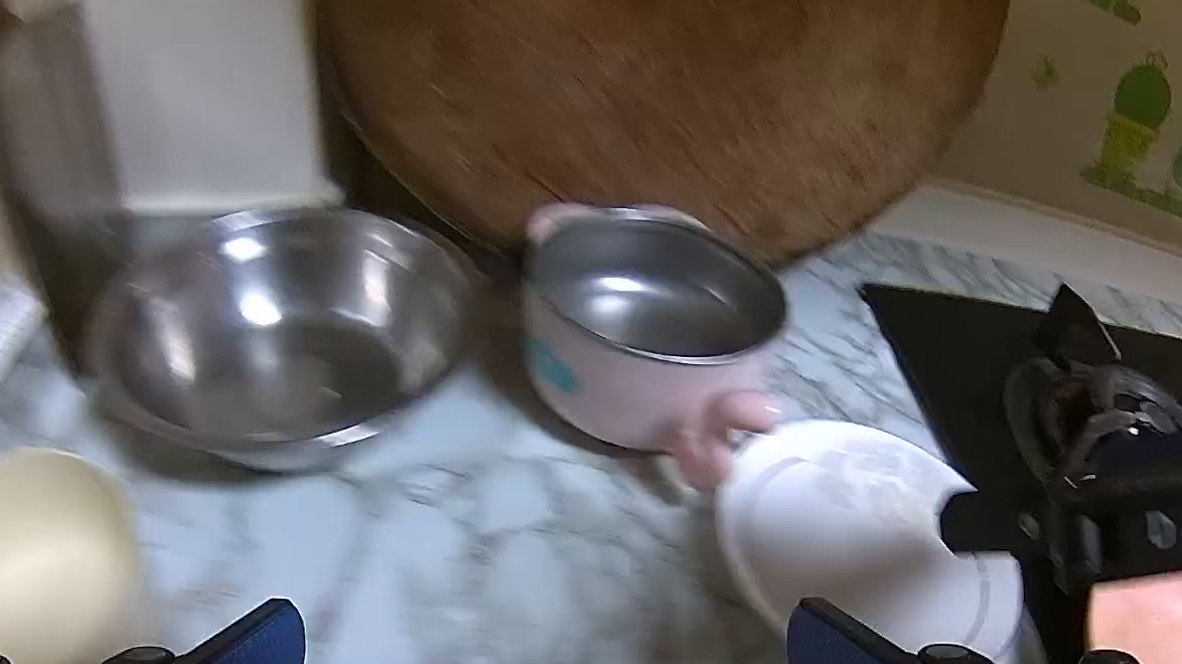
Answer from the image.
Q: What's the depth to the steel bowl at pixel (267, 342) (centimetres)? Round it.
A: 39 centimetres.
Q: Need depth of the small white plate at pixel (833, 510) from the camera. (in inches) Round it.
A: 14 inches.
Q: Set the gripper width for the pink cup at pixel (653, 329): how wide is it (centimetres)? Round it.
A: 11 centimetres.
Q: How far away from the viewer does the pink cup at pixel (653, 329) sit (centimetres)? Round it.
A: 39 centimetres.
